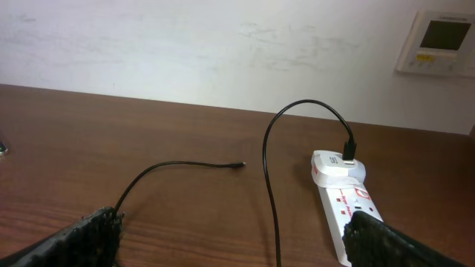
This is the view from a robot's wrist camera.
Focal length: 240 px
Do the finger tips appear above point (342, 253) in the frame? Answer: Yep.
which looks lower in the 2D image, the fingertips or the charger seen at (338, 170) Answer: In the 2D image, the fingertips appear lower than the charger seen at (338, 170).
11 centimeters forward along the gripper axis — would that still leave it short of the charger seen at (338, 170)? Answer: Yep
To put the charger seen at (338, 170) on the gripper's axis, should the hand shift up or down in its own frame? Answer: You'd move down.
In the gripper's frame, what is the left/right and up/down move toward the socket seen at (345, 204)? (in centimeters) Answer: Move the gripper 14.2 centimeters to the right and 14.3 centimeters down.
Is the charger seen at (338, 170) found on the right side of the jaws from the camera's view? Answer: Yep
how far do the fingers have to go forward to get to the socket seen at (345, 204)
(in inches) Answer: Around 6.9 inches forward.
